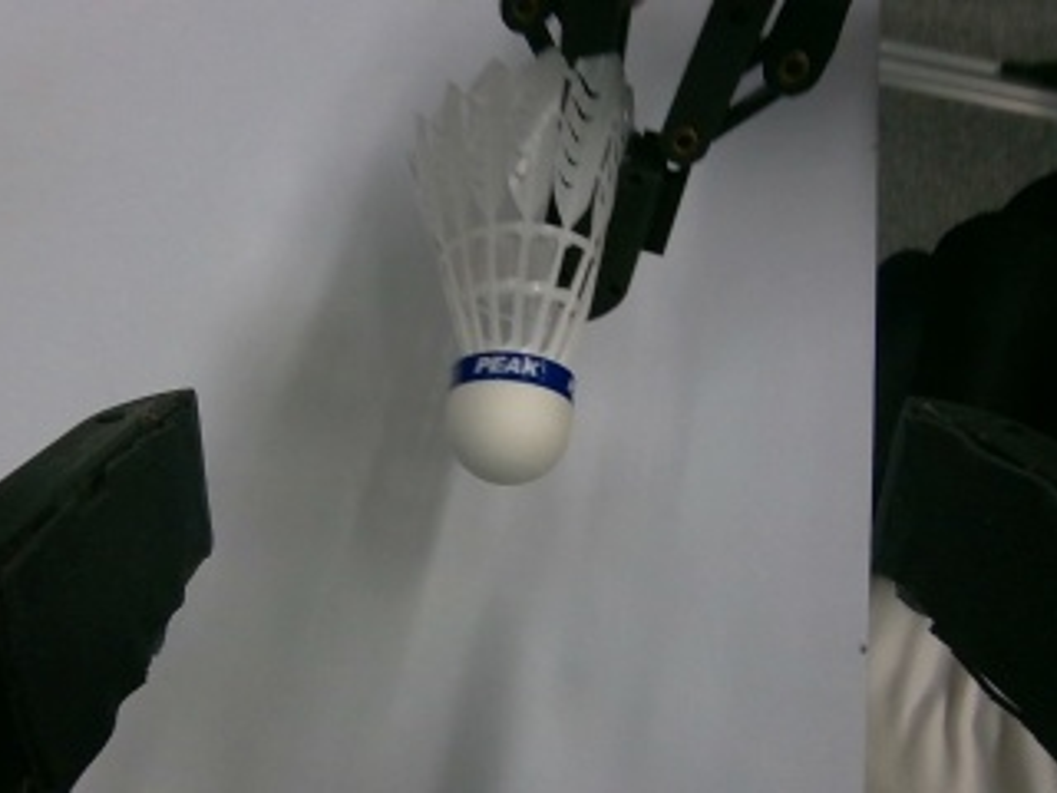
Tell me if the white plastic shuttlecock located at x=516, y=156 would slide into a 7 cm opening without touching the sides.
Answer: Yes
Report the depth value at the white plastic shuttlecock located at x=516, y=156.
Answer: 14.3 cm
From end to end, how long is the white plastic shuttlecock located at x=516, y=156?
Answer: 8.4 cm
